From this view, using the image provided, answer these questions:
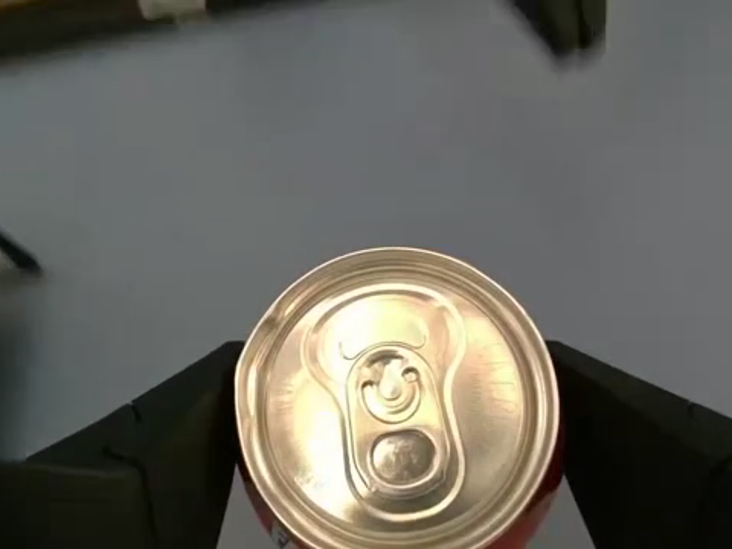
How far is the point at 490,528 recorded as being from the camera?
0.073 m

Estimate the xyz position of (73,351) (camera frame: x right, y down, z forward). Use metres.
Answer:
(-0.149, 0.039, 0.244)

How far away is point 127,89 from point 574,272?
318 millimetres

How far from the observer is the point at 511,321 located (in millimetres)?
87

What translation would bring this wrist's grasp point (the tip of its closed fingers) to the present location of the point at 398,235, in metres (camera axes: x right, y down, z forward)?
(0.012, -0.041, 0.161)

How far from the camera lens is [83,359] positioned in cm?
24.2

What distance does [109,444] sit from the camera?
6.1 centimetres

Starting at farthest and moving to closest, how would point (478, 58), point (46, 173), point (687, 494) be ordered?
point (478, 58), point (46, 173), point (687, 494)

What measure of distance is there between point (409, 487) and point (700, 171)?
28.7 centimetres

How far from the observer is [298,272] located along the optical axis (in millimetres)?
261

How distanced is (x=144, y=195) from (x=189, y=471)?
0.846ft

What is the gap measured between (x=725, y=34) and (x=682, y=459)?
1.264 ft

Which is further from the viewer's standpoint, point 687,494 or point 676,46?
point 676,46

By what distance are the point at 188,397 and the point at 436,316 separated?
1.73 inches

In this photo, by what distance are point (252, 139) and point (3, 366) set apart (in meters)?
0.188

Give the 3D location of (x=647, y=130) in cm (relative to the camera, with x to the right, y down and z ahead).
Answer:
(16.7, -8.6, 29.9)

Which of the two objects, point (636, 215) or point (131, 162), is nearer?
point (636, 215)

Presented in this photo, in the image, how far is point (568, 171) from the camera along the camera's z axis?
0.286 meters

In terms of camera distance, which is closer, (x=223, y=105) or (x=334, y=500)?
(x=334, y=500)

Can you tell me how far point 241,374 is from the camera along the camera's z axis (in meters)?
0.084

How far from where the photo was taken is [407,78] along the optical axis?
13.16 inches

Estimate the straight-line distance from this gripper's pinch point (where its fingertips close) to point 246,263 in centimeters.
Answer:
17.4

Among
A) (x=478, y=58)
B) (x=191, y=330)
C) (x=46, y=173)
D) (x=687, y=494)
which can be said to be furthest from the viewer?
(x=478, y=58)

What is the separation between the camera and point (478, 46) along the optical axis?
347mm

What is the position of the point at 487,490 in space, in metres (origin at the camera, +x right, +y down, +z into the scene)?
(0.019, 0.034, 0.077)

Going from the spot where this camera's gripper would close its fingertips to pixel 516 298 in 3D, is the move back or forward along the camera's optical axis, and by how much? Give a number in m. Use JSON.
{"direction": "forward", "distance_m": 0.138}

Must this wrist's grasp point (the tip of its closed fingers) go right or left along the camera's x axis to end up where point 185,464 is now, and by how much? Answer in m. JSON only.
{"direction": "left", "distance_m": 0.032}
